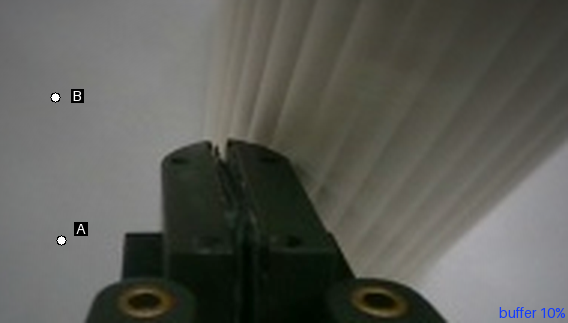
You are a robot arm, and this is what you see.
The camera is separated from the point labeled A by 5 inches.
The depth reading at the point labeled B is 6 inches.
